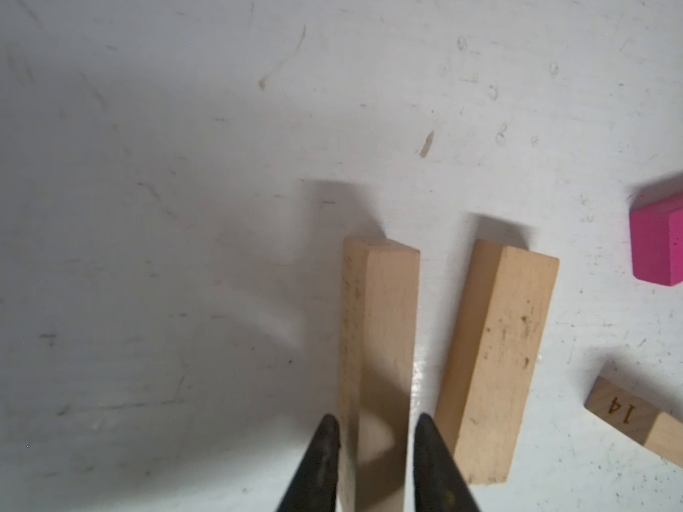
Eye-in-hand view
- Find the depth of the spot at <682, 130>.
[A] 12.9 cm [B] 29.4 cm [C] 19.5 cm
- [A]
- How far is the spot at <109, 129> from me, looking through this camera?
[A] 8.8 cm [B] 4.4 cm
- [A]
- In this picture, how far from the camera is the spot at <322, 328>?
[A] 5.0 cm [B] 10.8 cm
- [B]
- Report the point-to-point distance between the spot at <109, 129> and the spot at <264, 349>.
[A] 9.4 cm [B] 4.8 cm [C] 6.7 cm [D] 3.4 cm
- [C]
